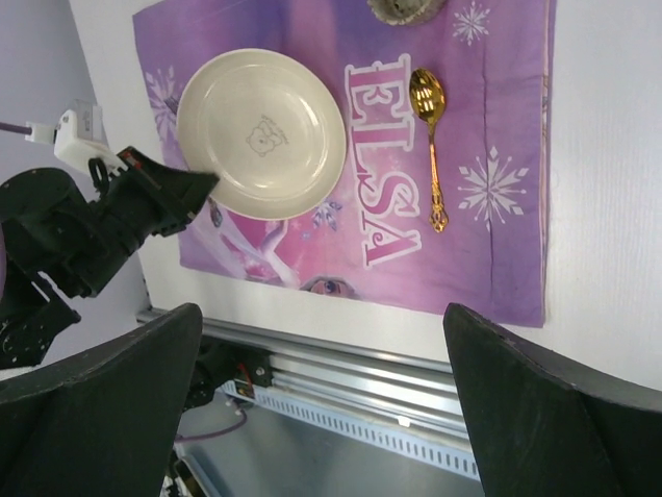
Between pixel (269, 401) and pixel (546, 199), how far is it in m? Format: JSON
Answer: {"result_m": 0.547}
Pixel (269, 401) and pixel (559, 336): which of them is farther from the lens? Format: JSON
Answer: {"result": "pixel (269, 401)"}
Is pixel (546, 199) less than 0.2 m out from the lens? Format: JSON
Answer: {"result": false}
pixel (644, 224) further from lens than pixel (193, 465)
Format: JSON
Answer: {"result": false}
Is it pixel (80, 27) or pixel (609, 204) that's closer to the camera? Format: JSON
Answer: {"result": "pixel (609, 204)"}
